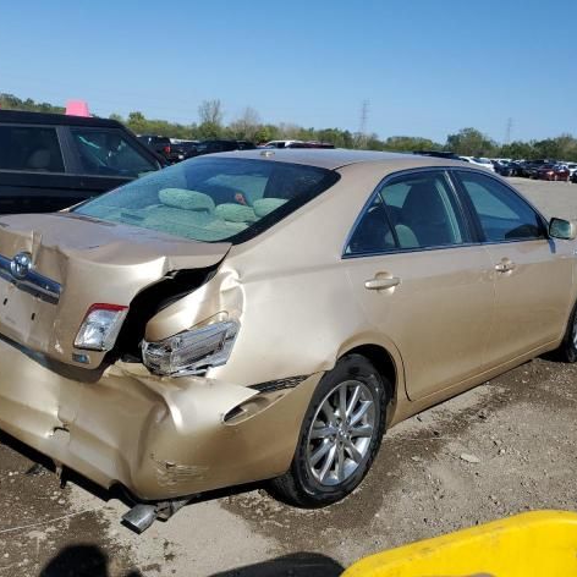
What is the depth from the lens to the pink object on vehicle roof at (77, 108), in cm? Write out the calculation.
Opposite edges: (65, 106), (89, 109)
Actual size across the view ≈ 39.3 cm
Apparent size = √((89 - 65)² + (109 - 106)²) = 24 px
Focal length ≈ 700 px
Distance = focal length · actual size / apparent size = 700 · 39.3 / 24 = 1146.2 cm
